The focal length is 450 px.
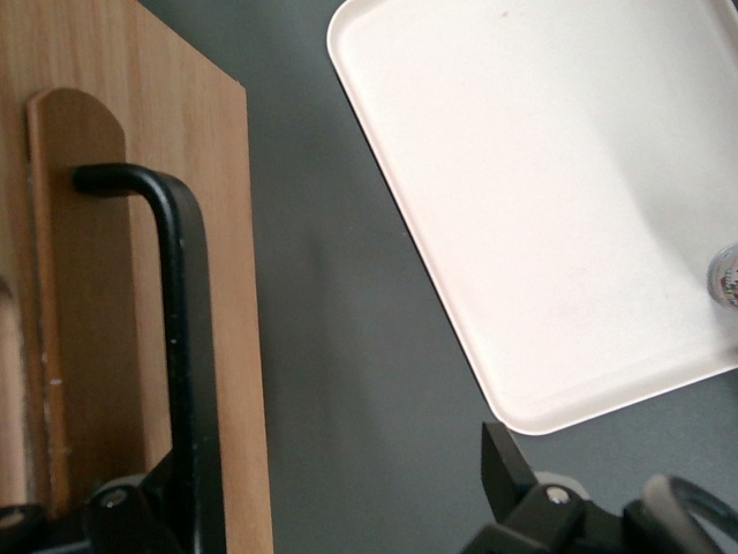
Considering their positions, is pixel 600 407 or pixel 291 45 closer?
pixel 600 407

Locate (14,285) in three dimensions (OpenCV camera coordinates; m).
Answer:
(-0.089, 0.002, 0.109)

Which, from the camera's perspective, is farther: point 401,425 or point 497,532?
point 401,425

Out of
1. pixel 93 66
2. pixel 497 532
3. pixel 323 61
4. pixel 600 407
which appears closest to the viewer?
pixel 497 532

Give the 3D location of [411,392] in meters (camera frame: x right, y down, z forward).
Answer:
(0.032, 0.099, 0.382)

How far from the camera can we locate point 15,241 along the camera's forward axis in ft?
0.363

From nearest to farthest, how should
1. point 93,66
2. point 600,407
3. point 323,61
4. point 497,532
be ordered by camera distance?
1. point 497,532
2. point 93,66
3. point 600,407
4. point 323,61

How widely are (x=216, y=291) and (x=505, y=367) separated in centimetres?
25.1

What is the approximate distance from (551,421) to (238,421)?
0.865 feet

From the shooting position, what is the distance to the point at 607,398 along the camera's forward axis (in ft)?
1.140

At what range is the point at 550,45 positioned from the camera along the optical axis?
34.1 cm

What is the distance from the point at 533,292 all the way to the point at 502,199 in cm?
7.9

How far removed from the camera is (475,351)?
367 millimetres

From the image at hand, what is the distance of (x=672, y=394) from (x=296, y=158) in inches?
14.16

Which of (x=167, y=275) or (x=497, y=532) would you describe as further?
(x=167, y=275)

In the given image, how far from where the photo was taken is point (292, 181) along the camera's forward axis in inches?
15.48

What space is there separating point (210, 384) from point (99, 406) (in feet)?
0.112

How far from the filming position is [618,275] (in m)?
0.341

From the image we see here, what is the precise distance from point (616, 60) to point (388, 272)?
0.783 feet

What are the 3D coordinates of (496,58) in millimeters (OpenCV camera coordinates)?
(97, -174, 349)

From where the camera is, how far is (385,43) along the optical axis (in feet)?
1.202

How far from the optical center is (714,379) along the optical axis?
332mm

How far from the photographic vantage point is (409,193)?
1.213 feet
